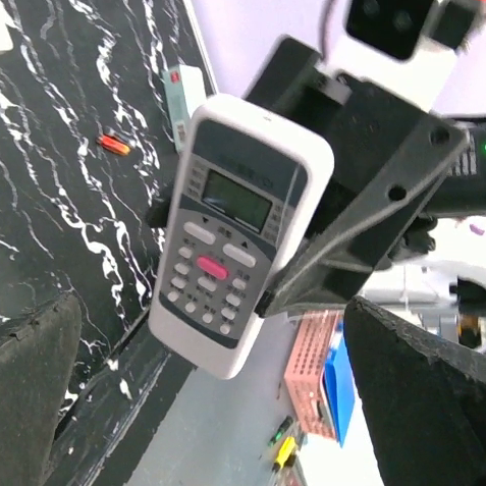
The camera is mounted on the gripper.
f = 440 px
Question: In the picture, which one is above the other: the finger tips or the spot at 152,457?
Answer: The finger tips appear above the spot at 152,457 in the picture.

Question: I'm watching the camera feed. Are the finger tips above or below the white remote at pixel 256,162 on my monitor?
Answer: In the image, the finger tips are below the white remote at pixel 256,162.

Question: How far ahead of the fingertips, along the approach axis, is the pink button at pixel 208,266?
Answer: Measured along the approach axis, the fingertips are short of the pink button at pixel 208,266 by 1.1 inches.

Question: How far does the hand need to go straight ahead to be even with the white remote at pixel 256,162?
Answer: The remaining forward travel before the fingers are even with the white remote at pixel 256,162 is 1.4 inches.

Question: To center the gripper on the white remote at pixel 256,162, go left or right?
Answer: The lateral correction needed for the white remote at pixel 256,162 is to the right.

